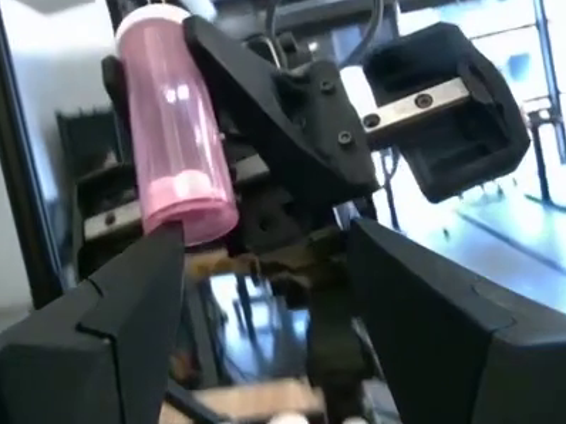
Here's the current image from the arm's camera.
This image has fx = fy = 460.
To grasp the pink bottle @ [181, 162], the jaws have to slide left.
The pink bottle lies at roughly 11 cm from the camera.
